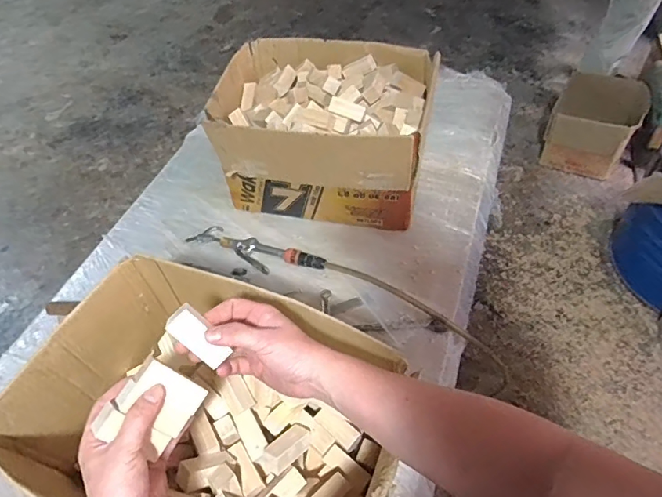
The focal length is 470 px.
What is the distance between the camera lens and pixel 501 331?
5.287 feet

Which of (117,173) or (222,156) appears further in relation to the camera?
(117,173)

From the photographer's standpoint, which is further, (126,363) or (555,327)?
(555,327)

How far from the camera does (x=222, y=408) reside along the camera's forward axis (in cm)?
60.4

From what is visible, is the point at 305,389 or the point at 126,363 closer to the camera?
the point at 305,389

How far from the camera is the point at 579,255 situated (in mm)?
1785

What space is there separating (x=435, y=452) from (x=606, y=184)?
1992mm

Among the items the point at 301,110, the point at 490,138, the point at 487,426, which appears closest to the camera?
the point at 487,426

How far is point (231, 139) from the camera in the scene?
2.537 feet

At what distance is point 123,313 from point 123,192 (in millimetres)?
1827

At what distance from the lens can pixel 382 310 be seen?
76.1cm

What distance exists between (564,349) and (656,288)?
0.397 m

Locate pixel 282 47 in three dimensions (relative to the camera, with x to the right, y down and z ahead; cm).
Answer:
(-9.7, -40.0, 94.2)

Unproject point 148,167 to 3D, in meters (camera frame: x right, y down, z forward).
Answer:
(-0.909, -0.404, 2.354)

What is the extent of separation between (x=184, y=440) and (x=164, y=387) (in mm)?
176

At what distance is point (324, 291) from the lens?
0.807 metres

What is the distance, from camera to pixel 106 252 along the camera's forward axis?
2.978ft

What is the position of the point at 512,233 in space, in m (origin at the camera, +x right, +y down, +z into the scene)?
(0.718, -0.057, 1.869)

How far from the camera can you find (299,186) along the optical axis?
32.88 inches

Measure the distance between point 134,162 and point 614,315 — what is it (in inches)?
86.26

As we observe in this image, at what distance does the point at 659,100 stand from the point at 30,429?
2222mm

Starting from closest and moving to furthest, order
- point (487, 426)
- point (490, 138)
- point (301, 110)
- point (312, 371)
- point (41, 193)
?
point (487, 426) → point (312, 371) → point (301, 110) → point (490, 138) → point (41, 193)

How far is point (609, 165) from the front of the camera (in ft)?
6.366
